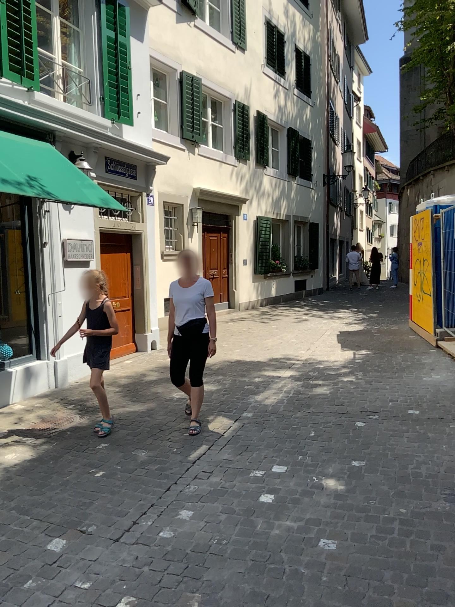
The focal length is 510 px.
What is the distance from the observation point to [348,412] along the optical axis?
477cm

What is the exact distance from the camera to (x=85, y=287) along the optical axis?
450cm

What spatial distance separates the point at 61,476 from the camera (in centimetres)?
360

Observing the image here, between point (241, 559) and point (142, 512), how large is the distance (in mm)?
790

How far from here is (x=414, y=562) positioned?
2504 mm

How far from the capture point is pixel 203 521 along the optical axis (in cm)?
298

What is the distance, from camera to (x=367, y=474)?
3.47 m

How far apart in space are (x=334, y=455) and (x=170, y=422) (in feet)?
5.29

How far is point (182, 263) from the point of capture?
177 inches

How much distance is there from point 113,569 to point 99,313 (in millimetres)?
2305

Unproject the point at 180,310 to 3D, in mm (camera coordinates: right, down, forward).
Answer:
(-435, 80, 4543)

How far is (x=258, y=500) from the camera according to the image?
3.21 m

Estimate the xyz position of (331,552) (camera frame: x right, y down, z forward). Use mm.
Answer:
(535, 1297, 2615)

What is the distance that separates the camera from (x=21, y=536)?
2877 millimetres

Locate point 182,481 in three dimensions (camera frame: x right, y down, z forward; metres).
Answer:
(-0.32, 1.25, 3.52)
